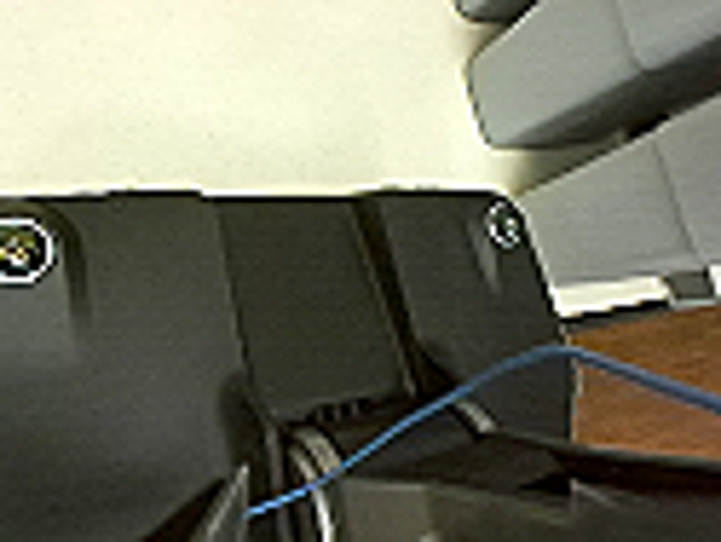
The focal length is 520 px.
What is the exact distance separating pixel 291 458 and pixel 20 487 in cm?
20.3

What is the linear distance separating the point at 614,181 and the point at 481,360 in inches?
16.38

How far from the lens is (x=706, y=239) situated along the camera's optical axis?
2.434ft

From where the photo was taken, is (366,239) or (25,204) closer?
(25,204)

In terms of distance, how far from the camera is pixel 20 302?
0.403m

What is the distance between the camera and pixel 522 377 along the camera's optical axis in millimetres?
622

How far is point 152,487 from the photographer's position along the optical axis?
406 mm

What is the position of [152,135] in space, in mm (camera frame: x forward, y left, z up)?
(788, 321, 210)

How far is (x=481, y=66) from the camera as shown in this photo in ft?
3.328

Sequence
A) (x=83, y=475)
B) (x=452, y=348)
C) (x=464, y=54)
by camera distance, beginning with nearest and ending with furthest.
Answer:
(x=83, y=475) < (x=452, y=348) < (x=464, y=54)

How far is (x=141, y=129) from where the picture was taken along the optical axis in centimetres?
78.1

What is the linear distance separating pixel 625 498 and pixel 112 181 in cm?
72.9

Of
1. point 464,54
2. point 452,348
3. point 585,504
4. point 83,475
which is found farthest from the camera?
point 464,54

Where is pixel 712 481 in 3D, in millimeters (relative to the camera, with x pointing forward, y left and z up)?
(270, -172, -104)

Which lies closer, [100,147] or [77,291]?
[77,291]

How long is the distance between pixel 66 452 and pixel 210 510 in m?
0.351

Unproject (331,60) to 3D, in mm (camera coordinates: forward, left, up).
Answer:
(969, 55, 391)

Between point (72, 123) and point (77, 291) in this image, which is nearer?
point (77, 291)

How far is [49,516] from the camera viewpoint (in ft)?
1.236

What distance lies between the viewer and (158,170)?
0.783 m

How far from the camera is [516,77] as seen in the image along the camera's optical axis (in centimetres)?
96.5

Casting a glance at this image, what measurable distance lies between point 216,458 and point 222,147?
0.557 metres

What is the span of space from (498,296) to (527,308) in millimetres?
48
